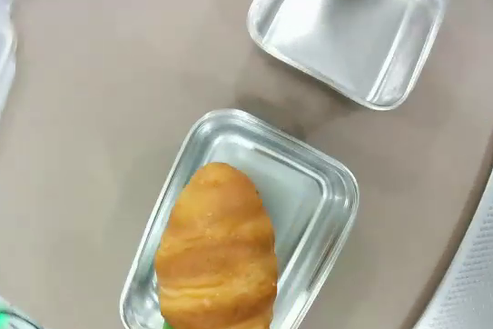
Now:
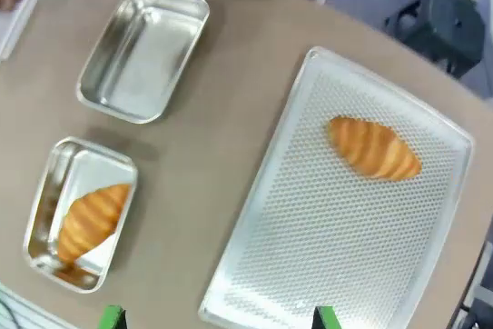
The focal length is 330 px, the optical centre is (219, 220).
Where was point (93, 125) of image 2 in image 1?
[247, 93]
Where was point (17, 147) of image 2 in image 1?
[89, 114]
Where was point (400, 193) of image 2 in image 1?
out of view
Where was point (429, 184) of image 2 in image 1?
out of view
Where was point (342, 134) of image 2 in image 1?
out of view
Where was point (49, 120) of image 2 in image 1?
[157, 70]
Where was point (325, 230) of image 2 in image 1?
out of view
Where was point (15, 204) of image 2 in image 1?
[83, 215]
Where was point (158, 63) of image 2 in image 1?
[361, 8]
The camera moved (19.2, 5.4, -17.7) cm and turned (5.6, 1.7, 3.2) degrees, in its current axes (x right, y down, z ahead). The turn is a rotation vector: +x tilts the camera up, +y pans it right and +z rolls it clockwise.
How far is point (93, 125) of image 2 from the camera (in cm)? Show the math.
Match in image 1: (247, 93)
Lens distortion: too large to triangulate
Depth ≈ 43.8 cm
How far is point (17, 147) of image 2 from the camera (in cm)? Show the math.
Match in image 1: (89, 114)
Lens distortion: too large to triangulate
Depth ≈ 44.6 cm
